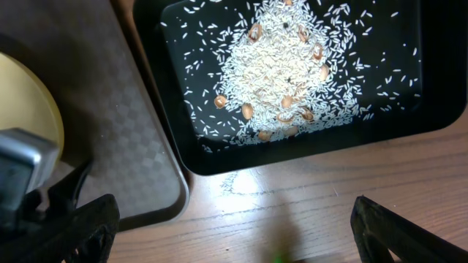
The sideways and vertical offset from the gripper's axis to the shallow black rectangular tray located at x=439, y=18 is 7.3 inches to the right and 2.9 inches up.
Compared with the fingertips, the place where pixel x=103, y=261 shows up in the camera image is lower.
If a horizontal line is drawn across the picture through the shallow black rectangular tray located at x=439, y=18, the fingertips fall below it.
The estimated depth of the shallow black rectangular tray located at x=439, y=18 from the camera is 8.3 inches.
